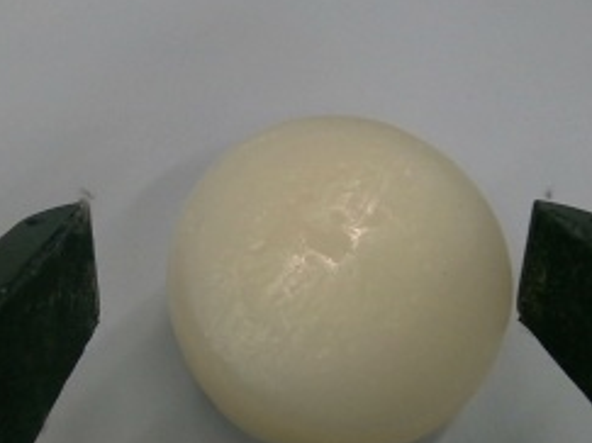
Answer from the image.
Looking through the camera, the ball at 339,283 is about 0.094 meters away.
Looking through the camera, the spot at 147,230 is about 0.132 meters away.
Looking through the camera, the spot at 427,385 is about 0.092 meters away.
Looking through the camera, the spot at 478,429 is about 0.119 meters away.
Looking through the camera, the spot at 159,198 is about 0.135 meters away.
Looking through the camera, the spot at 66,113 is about 0.144 meters away.
